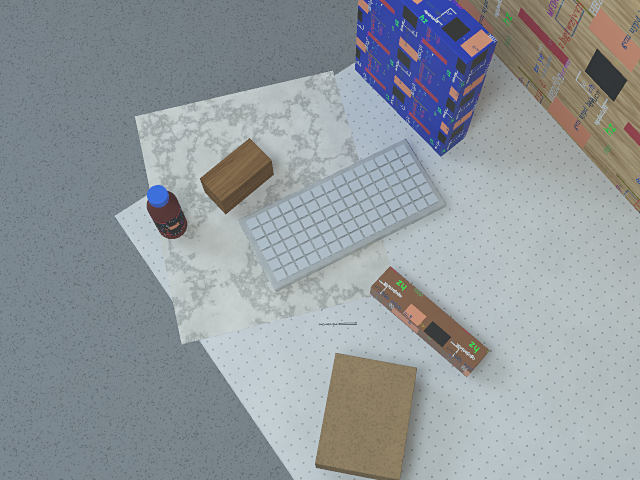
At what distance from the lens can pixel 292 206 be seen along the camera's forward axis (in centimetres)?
134.4

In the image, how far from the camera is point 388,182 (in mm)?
1353

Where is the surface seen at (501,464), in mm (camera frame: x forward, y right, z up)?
(1224, 259, -321)

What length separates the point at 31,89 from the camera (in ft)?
7.343

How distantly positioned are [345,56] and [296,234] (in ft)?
3.442

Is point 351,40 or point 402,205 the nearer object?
point 402,205

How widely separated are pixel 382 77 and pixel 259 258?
35.0 centimetres

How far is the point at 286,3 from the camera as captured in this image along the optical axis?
2.315 m

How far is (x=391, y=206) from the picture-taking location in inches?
52.71

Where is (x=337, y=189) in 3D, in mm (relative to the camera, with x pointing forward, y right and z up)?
(1353, 28, 80)

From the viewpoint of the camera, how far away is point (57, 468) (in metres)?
1.917

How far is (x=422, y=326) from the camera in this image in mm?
1251

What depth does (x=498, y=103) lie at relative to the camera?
1.416 m

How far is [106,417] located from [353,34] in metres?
1.159

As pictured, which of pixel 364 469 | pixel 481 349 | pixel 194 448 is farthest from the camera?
pixel 194 448

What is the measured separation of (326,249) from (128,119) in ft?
3.514

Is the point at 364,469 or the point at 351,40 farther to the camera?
the point at 351,40
